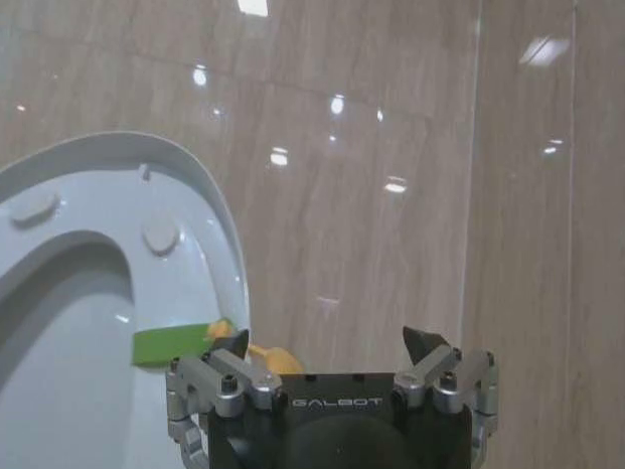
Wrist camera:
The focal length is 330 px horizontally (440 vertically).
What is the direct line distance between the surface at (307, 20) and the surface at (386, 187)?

31.1 cm.

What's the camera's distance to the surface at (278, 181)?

62.0 cm.

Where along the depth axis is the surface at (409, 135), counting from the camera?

63.4 cm.

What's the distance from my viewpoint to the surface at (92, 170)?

35.3 cm.

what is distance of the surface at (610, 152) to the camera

31.6 cm.

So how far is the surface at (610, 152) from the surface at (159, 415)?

45.1 cm.

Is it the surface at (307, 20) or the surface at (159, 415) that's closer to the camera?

The surface at (159, 415).

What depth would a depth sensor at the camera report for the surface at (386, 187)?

61.8 cm.

